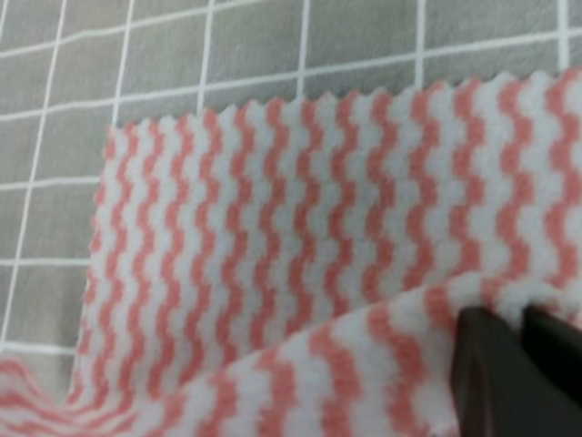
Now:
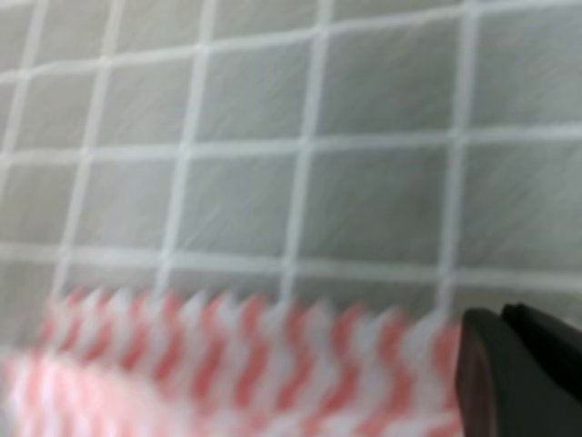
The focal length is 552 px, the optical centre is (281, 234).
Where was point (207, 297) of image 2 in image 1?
[236, 110]
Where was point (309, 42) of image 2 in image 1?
out of view
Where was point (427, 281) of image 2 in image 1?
[404, 65]
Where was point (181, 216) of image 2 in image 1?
[212, 57]
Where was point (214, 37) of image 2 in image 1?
out of view
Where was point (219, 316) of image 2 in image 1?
[246, 121]
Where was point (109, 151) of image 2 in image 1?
[150, 21]
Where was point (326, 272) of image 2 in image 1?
[329, 75]
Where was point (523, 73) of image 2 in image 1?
out of view
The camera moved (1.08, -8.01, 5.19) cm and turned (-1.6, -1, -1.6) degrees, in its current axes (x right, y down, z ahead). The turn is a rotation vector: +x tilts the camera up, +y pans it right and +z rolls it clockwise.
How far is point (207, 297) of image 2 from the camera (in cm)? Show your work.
Match in image 1: (236, 110)
Lens distortion: small
Corrected for the turn = (236, 110) rotated by (1.6, 1, 1.6) degrees = (249, 93)
Parallax in y = 93 - 297 = -204 px
Pixels from centre = 93 - 234 = -141 px
Depth = (focal length * move down - pixels from centre * move ahead) / parallax = (552 * (-8.01) - (-141) * 5.19) / (-204) = (-4421.52 - (-731.79)) / (-204) = -3689.73 / (-204) = 18.1 cm
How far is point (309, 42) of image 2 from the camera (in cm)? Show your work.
Match in image 1: out of view, so can't triangulate
Depth by eye ≈ 18.6 cm
